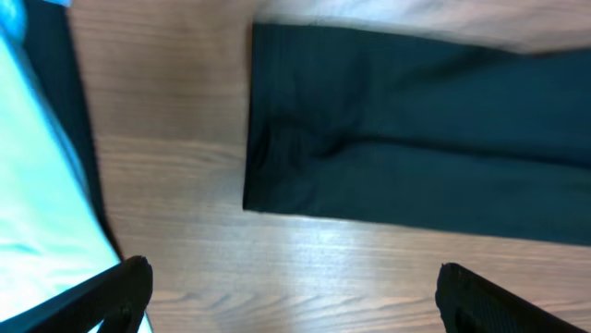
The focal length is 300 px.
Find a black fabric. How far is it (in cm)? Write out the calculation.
Position in the image: (419, 132)
Edge pixels: (413, 226), (430, 39)
Span in the image = √((430 − 413)² + (226 − 39)²) = 188 px
True span ≈ 16.4 cm
Distance from the camera = focal length × true span / span in the image = 300 × 16.4 / 188 = 26.2 cm
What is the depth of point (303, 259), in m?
0.296
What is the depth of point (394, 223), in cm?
28.5
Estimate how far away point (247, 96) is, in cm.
23.4
